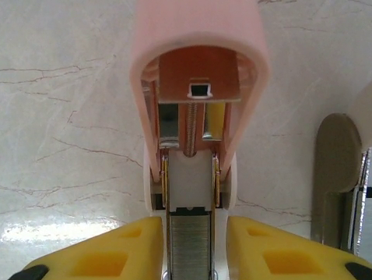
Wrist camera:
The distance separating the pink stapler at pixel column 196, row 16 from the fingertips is 7.1 cm.
